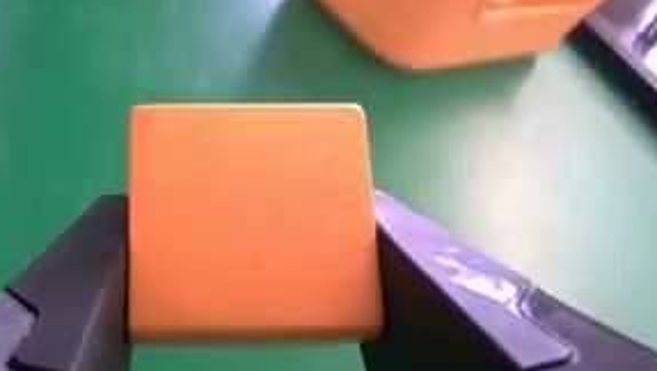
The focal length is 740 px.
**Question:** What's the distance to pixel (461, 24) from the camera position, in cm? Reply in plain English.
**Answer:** Its depth is about 42.2 cm.

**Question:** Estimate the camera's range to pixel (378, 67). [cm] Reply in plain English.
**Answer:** Estimated at 44.7 cm.

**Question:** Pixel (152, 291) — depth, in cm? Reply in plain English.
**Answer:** I'd estimate 8.5 cm.

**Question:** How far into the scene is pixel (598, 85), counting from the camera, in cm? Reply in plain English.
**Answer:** It's 55.4 cm away.

